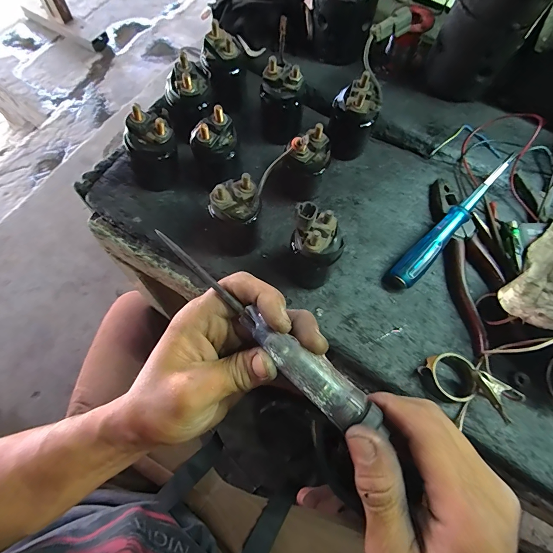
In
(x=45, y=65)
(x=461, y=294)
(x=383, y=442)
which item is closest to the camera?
(x=383, y=442)

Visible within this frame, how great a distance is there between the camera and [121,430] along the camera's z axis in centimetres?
22.7

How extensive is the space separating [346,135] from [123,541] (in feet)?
1.583

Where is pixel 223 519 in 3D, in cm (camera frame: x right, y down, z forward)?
(-7.4, 34.3, 47.3)

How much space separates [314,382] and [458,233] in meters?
0.268

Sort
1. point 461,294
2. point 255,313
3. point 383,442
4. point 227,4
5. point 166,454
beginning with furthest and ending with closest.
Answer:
point 166,454
point 227,4
point 461,294
point 255,313
point 383,442

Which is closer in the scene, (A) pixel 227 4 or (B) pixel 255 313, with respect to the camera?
(B) pixel 255 313

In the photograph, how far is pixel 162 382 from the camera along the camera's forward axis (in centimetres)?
20.7

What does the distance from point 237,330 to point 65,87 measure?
2499 millimetres

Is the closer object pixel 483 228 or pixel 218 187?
pixel 218 187

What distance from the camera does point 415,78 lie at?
45.5cm

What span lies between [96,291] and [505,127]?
126.6cm

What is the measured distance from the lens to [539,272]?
0.334 meters

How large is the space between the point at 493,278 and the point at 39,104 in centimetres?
252.8

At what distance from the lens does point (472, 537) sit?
0.149m

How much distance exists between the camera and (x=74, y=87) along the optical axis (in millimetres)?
2030

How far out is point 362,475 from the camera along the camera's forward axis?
0.571ft

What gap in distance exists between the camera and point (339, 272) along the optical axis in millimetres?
366

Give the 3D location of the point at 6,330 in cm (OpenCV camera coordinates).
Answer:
(-94.7, 19.1, 117.4)

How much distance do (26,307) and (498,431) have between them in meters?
1.421

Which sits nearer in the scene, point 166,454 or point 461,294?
point 461,294

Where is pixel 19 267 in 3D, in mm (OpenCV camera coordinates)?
(-971, -35, 1264)

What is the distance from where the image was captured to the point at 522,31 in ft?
1.203
